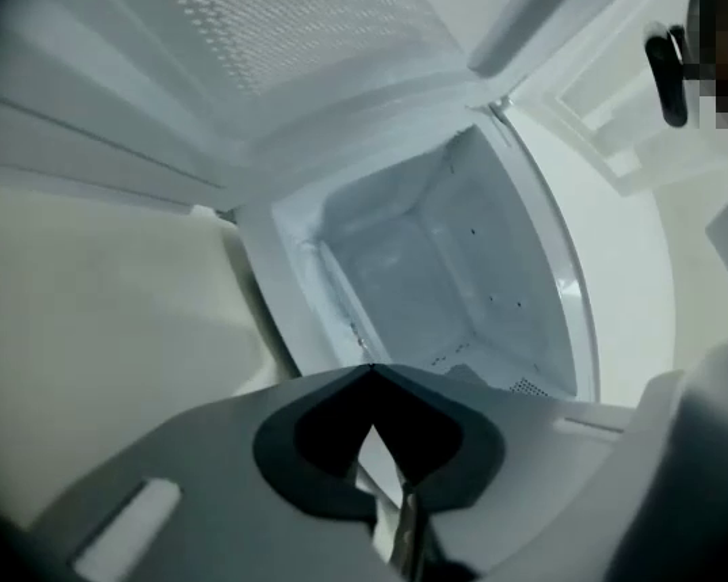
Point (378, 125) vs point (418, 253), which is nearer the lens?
Point (378, 125)
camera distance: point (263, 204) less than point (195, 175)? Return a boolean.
False
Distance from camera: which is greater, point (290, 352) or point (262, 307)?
Point (262, 307)
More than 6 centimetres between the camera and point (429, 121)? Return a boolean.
True
